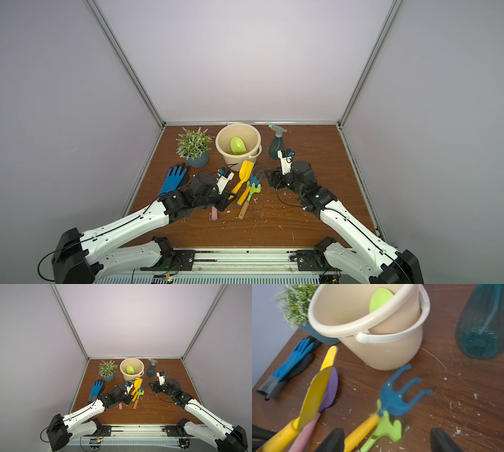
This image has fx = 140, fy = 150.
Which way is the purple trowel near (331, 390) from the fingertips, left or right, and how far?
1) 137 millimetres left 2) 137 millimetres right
1
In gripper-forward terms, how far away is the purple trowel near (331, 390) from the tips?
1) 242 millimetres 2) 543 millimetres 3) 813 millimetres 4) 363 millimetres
1
